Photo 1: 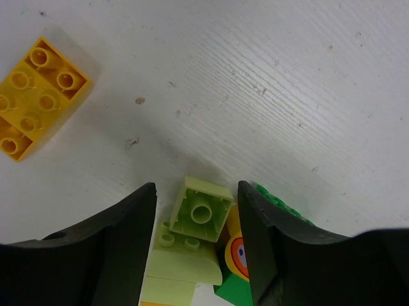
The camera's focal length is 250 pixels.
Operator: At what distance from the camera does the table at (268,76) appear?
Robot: 16.1 cm
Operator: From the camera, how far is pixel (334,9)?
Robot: 15.5 cm
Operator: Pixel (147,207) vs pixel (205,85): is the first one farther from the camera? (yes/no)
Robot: No
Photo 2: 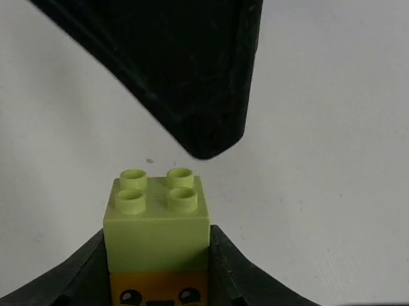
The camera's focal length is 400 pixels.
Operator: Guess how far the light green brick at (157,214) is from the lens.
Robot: 11.9 cm
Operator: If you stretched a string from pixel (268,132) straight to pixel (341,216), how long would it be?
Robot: 10.7 cm
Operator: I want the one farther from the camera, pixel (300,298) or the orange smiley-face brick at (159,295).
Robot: The orange smiley-face brick at (159,295)
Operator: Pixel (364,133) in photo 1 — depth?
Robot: 17.7 cm
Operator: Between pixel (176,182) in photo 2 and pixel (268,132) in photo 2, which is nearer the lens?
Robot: Pixel (176,182) in photo 2
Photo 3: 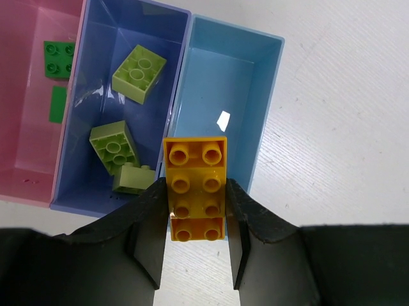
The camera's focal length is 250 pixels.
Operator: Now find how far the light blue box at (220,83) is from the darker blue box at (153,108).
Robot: 7.3 cm
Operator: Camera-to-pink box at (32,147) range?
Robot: 24.6 cm
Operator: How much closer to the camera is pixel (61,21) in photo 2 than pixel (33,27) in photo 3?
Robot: 16.1 cm
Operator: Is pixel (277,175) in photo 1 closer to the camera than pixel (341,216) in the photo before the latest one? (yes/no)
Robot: Yes
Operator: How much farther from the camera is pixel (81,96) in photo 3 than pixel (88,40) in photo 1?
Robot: 4.8 cm
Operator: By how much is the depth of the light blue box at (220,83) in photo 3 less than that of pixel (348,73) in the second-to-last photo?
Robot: 18.6 cm
